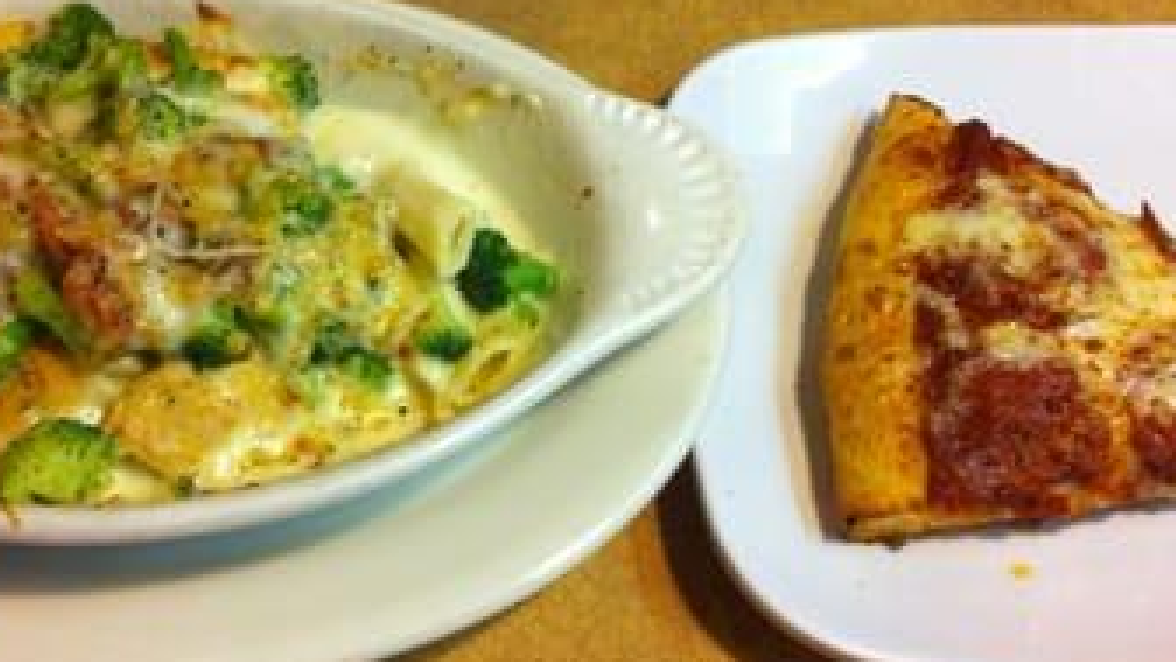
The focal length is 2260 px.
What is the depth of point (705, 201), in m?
0.494
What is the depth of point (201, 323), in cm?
46.4
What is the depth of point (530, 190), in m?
0.517
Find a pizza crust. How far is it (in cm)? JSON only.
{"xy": [880, 327], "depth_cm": 50.4}
